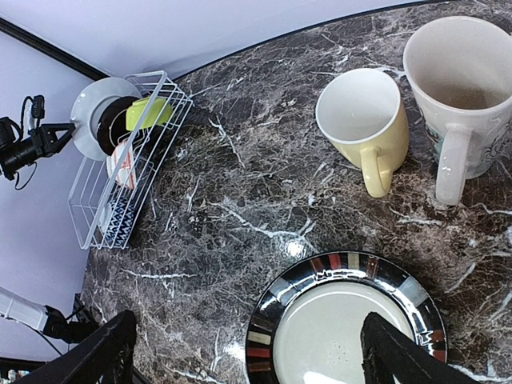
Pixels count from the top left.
**Question:** The cream mug at column 460, row 80 and the black round plate at column 346, row 320, which one is more close to the robot fingers? Format: JSON
**Answer:** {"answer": "black round plate"}

**Question:** Report the pale yellow mug at column 358, row 116's offset above or below the gripper's aim line in the gripper's own frame. Answer in centimetres. Format: JSON Count down as positive.
**Answer:** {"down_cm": -4.7}

**Question:** camera to the pale yellow mug at column 358, row 116 distance pls
Answer in centimetres. Format: JSON
**Answer:** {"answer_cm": 25.4}

**Question:** Quick one: lateral offset from the jaws to the pale yellow mug at column 358, row 116, in centimetres? Format: JSON Count right as positive.
**Answer:** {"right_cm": 10.9}

